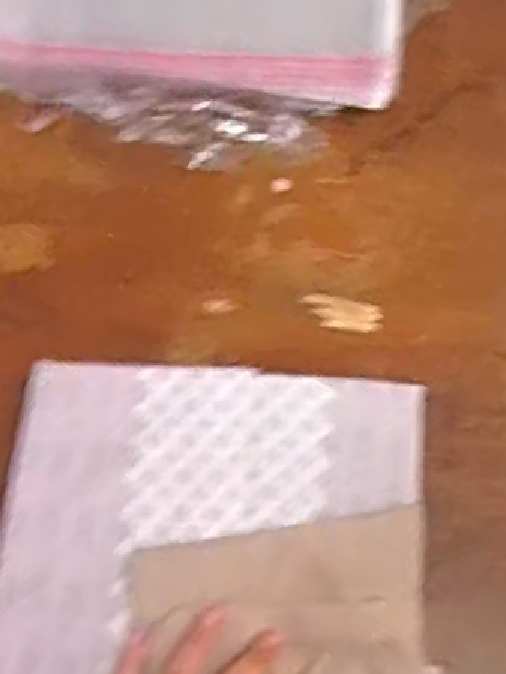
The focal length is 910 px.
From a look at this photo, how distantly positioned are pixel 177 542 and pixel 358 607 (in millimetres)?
118

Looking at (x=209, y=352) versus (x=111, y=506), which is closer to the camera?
(x=111, y=506)

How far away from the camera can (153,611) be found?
1.888ft

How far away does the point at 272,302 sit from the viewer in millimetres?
661

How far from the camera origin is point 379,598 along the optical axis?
1.878 feet

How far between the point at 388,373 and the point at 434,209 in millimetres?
133

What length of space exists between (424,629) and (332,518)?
0.09 meters

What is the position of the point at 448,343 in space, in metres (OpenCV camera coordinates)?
(0.138, 0.004, 0.643)

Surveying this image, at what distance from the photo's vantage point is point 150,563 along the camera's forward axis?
58.5cm

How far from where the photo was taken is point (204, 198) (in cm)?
67.9

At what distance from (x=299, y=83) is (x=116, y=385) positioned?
26.6 centimetres

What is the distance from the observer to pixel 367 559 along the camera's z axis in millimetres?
582

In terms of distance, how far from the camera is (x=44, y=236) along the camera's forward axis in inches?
26.94

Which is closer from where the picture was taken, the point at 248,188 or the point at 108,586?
the point at 108,586

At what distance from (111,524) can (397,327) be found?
235 mm

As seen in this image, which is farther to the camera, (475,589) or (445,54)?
(445,54)

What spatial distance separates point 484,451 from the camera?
62.7 centimetres

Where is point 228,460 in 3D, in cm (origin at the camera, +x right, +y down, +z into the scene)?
(-1.5, 7.8, 59.4)

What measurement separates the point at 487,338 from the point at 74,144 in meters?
0.34

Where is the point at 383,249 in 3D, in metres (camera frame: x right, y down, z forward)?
(0.097, -0.065, 0.669)

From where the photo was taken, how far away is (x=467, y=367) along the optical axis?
0.64 meters
